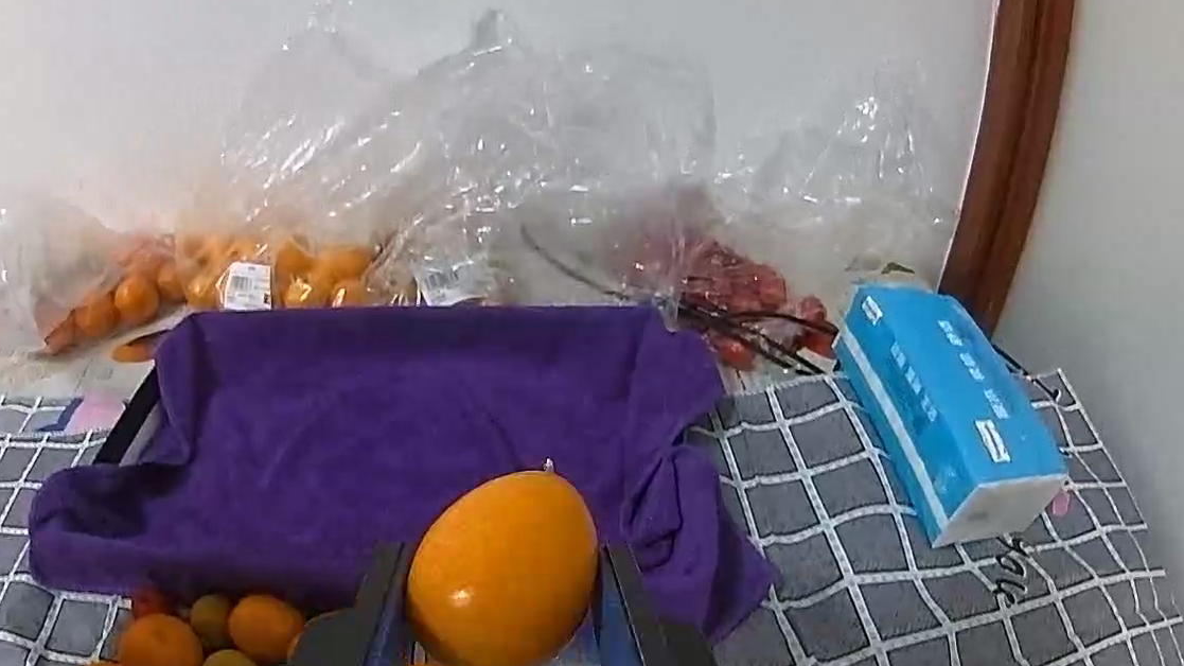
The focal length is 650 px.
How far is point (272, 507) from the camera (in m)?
0.333
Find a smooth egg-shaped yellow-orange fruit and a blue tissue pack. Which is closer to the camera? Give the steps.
Smooth egg-shaped yellow-orange fruit: at (502, 577), depth ~ 10.0 cm
Blue tissue pack: at (953, 413), depth ~ 27.4 cm
Comparison: 10.0 < 27.4
Answer: smooth egg-shaped yellow-orange fruit
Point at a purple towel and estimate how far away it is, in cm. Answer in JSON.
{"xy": [407, 439], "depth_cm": 37.0}
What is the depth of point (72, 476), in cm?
29.6
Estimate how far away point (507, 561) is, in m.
0.101
